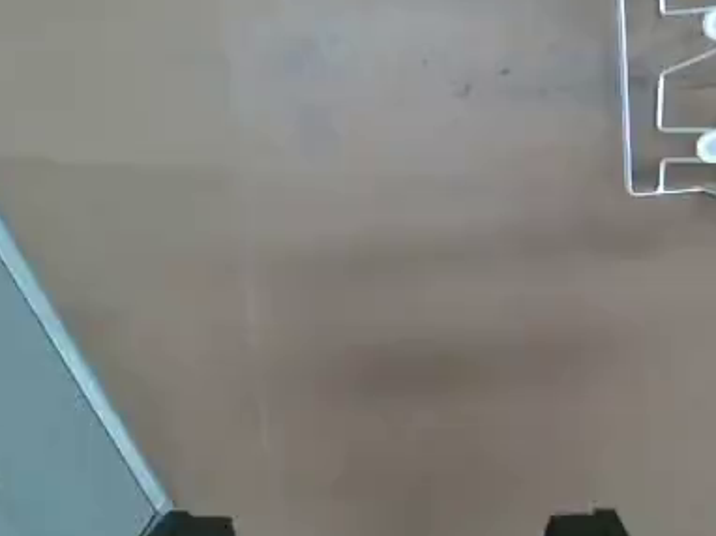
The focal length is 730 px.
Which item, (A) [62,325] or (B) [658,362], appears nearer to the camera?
(B) [658,362]

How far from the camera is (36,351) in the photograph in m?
0.592

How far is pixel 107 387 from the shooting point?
636mm

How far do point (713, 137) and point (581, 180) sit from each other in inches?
6.42

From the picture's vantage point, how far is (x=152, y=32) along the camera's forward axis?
574 millimetres

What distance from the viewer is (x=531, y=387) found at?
60.3 centimetres

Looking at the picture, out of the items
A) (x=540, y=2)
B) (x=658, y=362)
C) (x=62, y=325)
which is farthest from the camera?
(x=62, y=325)

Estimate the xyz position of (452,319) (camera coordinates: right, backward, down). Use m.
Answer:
(0.079, -0.597, 0.043)

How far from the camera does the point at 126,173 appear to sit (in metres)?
0.598

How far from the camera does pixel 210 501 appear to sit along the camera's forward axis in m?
0.651

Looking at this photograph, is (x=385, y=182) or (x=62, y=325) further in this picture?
(x=62, y=325)

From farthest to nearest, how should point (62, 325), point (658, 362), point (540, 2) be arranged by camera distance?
1. point (62, 325)
2. point (658, 362)
3. point (540, 2)

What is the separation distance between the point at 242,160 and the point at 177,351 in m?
0.170

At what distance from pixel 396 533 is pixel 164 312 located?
0.919ft

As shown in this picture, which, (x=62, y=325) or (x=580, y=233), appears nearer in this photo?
(x=580, y=233)

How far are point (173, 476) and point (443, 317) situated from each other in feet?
0.908

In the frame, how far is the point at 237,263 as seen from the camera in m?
0.604

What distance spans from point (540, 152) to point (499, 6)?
0.114 meters

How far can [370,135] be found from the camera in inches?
22.60

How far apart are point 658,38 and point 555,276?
20.0cm

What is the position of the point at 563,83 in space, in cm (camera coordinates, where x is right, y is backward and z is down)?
(15.9, -55.2, -14.3)

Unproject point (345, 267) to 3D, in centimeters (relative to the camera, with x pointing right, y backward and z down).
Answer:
(-0.9, -59.7, 0.0)

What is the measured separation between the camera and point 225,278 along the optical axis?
1.994ft
